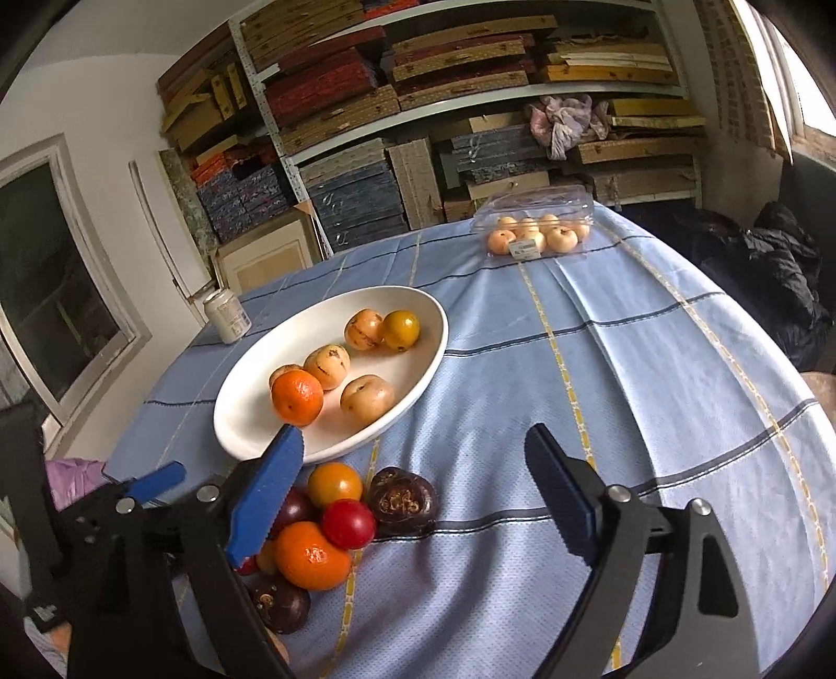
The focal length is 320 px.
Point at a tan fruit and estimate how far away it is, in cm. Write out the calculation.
Position in the image: (367, 399)
Endpoints: (351, 414), (384, 380)
Size in the image = sqrt((384 - 351)**2 + (414 - 380)**2) = 47 px
Physical size ~ 3.6 cm
Depth = focal length * physical size / size in the image = 320 * 3.6 / 47 = 24.5 cm
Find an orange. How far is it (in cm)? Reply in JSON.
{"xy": [309, 562], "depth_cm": 13.9}
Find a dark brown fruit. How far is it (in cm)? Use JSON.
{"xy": [402, 501], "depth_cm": 17.6}
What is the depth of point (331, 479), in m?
0.188
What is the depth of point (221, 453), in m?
0.285
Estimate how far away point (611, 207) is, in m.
1.058
